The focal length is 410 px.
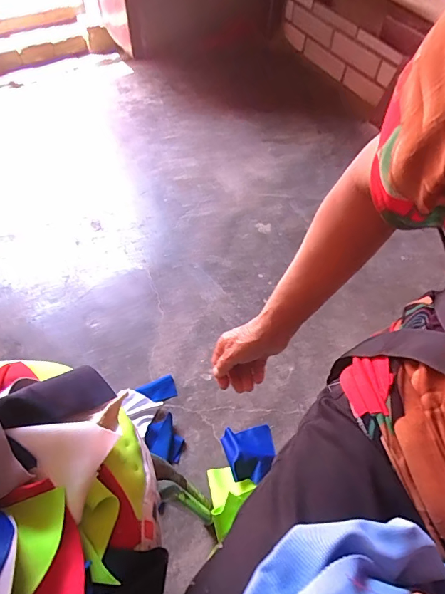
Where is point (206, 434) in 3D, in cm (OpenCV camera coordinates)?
(-3.1, 26.8, 78.0)

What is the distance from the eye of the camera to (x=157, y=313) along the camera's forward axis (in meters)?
0.971

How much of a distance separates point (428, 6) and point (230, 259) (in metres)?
0.950

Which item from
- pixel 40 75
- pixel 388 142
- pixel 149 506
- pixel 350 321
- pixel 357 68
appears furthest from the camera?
pixel 40 75

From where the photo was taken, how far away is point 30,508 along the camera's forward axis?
0.268 meters

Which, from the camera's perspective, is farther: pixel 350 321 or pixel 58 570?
pixel 350 321

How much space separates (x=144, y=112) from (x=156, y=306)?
1043mm

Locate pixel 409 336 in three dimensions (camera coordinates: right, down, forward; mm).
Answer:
(155, 34, 347)

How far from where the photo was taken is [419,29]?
1298mm

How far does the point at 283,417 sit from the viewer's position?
80.4cm

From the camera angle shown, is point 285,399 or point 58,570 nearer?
point 58,570

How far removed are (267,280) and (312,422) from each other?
0.693m

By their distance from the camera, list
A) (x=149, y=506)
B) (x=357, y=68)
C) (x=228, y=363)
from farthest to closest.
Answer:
(x=357, y=68) → (x=228, y=363) → (x=149, y=506)

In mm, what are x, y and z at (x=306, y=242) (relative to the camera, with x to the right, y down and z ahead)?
(91, -58, 455)

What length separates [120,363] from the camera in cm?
88.0

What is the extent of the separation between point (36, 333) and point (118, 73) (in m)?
1.600

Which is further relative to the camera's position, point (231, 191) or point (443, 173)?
point (231, 191)

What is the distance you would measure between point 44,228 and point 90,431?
40.59 inches

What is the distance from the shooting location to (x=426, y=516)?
0.941 feet

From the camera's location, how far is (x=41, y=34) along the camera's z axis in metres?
2.145

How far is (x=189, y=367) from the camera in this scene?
0.878m

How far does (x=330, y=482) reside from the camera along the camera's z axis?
0.304 meters

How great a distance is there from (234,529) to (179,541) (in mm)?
421
